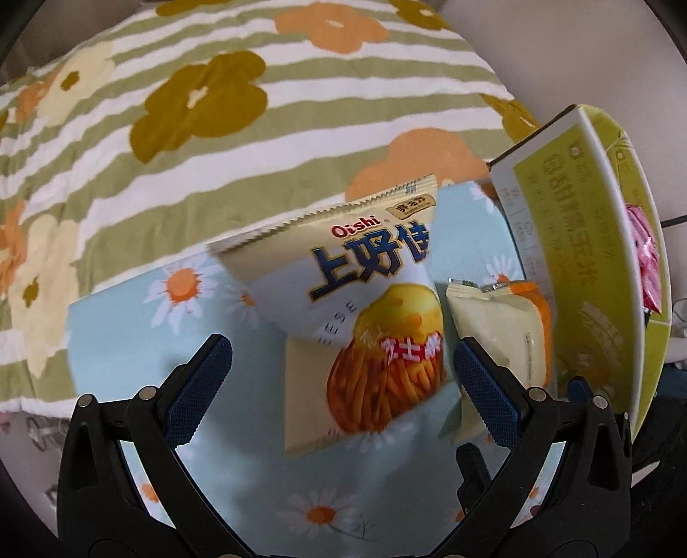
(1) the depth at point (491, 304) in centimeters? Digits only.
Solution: 14.9
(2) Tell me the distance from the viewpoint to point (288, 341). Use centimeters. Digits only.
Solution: 12.8
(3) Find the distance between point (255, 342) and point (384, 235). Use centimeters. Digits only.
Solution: 10.0
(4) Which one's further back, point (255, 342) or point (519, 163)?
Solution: point (519, 163)
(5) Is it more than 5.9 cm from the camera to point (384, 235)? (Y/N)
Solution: Y
